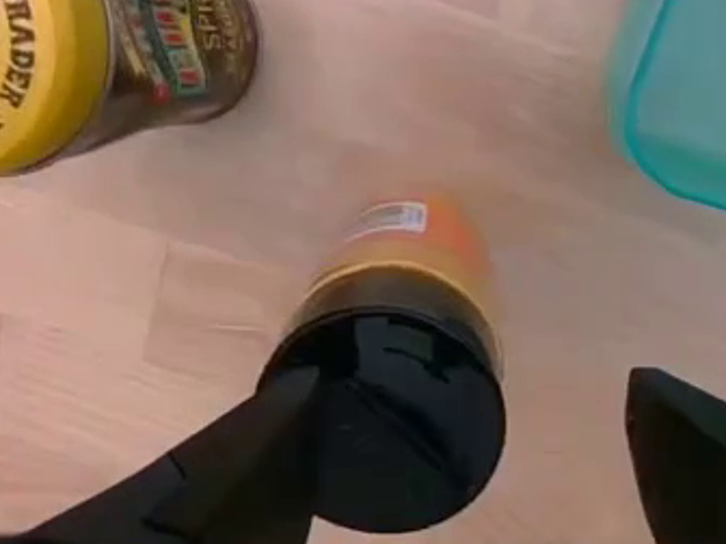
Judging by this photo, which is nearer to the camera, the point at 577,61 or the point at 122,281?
the point at 577,61

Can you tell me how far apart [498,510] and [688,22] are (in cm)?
17.4

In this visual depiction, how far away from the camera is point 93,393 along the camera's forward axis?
0.838 ft

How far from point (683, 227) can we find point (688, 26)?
0.060 metres

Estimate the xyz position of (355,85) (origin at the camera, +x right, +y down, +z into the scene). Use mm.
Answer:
(-2, -57, 214)

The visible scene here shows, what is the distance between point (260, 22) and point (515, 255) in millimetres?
106

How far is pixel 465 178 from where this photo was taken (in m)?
0.218

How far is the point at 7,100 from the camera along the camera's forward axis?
0.376 feet

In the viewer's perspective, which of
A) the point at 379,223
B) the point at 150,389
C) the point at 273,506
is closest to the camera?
the point at 273,506

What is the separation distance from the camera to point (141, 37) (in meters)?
0.134

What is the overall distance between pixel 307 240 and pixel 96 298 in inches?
3.02

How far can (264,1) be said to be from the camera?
21.0cm

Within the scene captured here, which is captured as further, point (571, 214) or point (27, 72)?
point (571, 214)

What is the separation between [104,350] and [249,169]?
8.4 cm

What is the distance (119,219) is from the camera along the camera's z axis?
23.5cm

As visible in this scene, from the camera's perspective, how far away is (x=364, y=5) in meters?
0.207

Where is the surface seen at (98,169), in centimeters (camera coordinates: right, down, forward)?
(-8.5, -3.3, 23.1)

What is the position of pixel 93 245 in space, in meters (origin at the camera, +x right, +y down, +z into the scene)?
(-0.089, -0.009, 0.239)

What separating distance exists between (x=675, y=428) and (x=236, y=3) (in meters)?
0.163

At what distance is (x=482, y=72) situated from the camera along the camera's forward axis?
20.8 cm

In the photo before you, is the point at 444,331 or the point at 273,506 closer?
the point at 273,506

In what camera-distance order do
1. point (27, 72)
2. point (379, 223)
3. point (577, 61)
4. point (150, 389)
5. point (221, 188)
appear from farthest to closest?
1. point (150, 389)
2. point (221, 188)
3. point (577, 61)
4. point (379, 223)
5. point (27, 72)

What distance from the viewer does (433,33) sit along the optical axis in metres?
0.207
